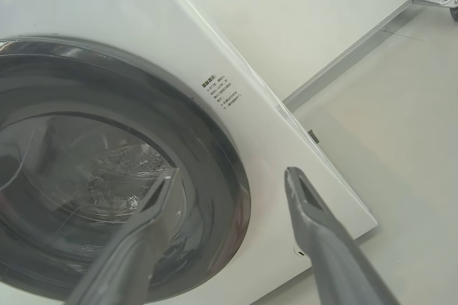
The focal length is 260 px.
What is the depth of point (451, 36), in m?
0.772
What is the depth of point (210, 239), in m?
0.464
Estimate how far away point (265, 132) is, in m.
0.403
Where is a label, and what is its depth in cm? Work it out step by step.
Pixel: (216, 85)
Opposite edges: (209, 77), (234, 103)
Apparent size = sqrt((234 - 209)^2 + (103 - 77)^2) = 36 px
Actual size ≈ 4.7 cm
Depth = focal length * actual size / apparent size = 260 * 4.7 / 36 = 33.9 cm
